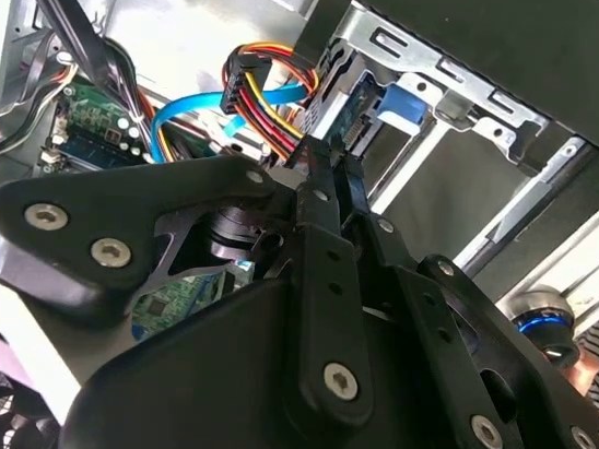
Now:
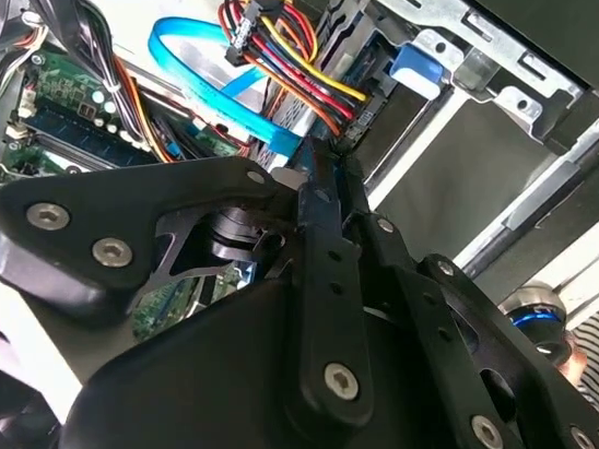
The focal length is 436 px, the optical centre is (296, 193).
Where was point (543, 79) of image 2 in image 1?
[511, 112]
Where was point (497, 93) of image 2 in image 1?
[477, 121]
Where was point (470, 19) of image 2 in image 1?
[443, 65]
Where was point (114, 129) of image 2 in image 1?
[137, 152]
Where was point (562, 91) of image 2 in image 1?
[529, 122]
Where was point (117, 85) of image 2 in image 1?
[141, 116]
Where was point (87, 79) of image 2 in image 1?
[113, 107]
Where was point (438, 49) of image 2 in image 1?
[420, 88]
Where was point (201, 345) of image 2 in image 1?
on the gripper
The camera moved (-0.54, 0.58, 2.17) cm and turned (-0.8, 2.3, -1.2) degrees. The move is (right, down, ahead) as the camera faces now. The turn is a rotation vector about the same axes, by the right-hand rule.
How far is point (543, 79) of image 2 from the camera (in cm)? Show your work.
Same point in image 1: (511, 112)
Lens distortion: small
Corrected for the turn = (511, 112) rotated by (0.8, -2.3, 1.2) degrees = (492, 112)
Disparity in x = 492 − 543 = -51 px
Pixels from centre = 492 − 296 = 196 px
Depth = (focal length × move right − pixels from centre × move ahead) ÷ disparity = (436 × (-0.54) − 196 × 2.17) ÷ (-51) = (-235.44 − 425.32) ÷ (-51) = -660.76 ÷ (-51) = 13.0 cm
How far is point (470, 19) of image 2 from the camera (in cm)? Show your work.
Same point in image 1: (443, 65)
Lens distortion: small
Corrected for the turn = (443, 65) rotated by (0.8, -2.3, 1.2) degrees = (427, 63)
Disparity in y = 63 − 19 = 44 px
Pixels from centre = 63 − 193 = -130 px
Depth = (focal length × move down − pixels from centre × move ahead) ÷ disparity = (436 × 0.58 − (-130) × 2.17) ÷ 44 = (252.88 − (-282.1)) ÷ 44 = 534.98 ÷ 44 = 12.2 cm
